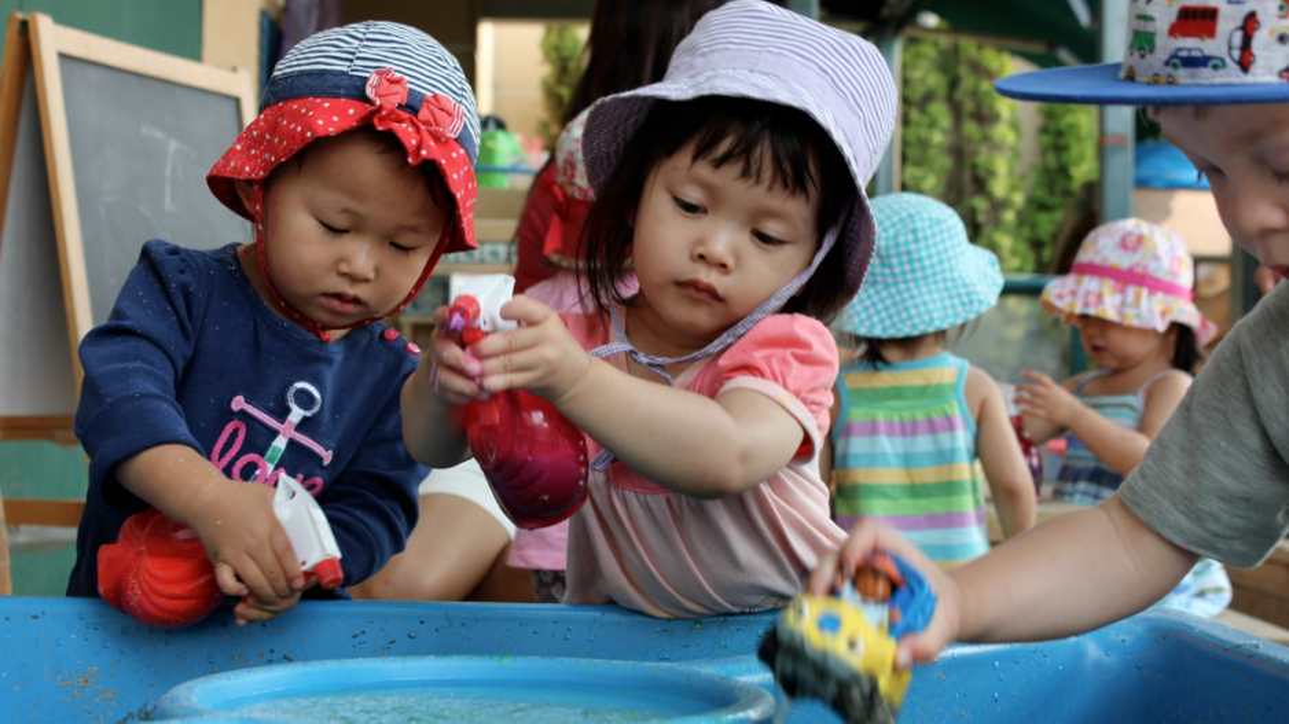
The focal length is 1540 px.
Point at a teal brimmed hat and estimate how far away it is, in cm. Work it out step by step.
Location: (921, 272)
Endpoints: (867, 335), (961, 219)
Size in pixels = √((961 - 867)² + (335 - 219)²) = 149 px
Physical size ≈ 21.0 cm
Distance = focal length · physical size / size in pixels = 1540 · 21.0 / 149 = 217.0 cm
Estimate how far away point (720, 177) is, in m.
1.27
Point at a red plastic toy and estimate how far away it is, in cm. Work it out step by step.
Location: (520, 426)
Endpoints: (470, 280), (553, 522)
Size in pixels = √((553 - 470)² + (522 - 280)²) = 256 px
Physical size ≈ 18.6 cm
Distance = focal length · physical size / size in pixels = 1540 · 18.6 / 256 = 111.9 cm
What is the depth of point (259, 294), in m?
1.40
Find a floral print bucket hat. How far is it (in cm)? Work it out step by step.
Location: (1131, 280)
Endpoints: (1050, 282), (1193, 289)
Size in pixels = √((1193 - 1050)² + (289 - 282)²) = 143 px
Physical size ≈ 23.8 cm
Distance = focal length · physical size / size in pixels = 1540 · 23.8 / 143 = 256.3 cm
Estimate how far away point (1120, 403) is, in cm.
259.2
